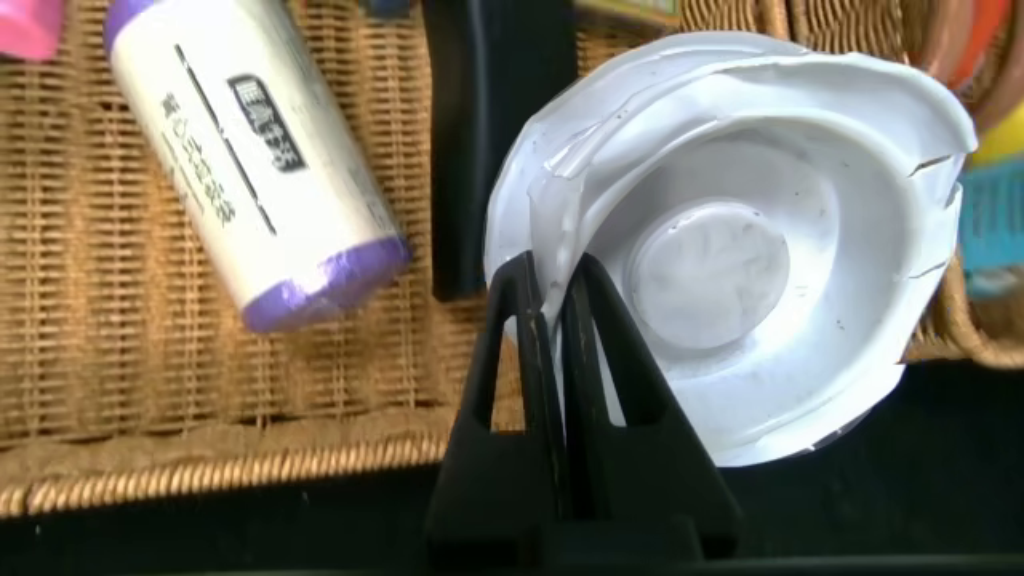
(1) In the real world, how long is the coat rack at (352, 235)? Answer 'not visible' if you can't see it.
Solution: not visible
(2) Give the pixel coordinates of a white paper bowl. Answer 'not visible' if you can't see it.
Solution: (752, 240)
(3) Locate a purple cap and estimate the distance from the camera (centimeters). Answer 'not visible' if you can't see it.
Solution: (327, 285), 16.6 centimetres
